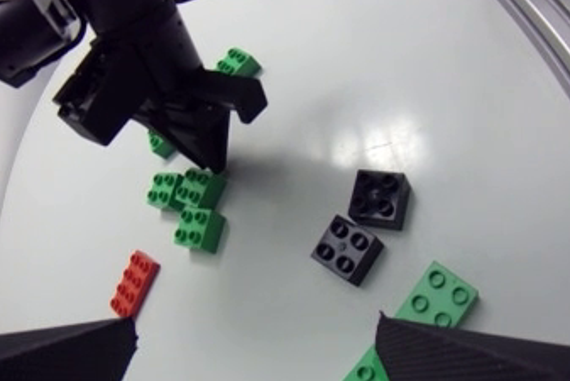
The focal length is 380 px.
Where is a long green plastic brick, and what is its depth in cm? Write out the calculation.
Location: (197, 236)
Opposite edges: (181, 223), (220, 235)
Size in pixels = sqrt((220 - 181)**2 + (235 - 223)**2) = 41 px
Real size ~ 3.3 cm
Distance = focal length * real size / size in pixels = 380 * 3.3 / 41 = 30.6 cm
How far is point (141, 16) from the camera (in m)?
0.207
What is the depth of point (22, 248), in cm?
55.1
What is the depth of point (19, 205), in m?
0.622
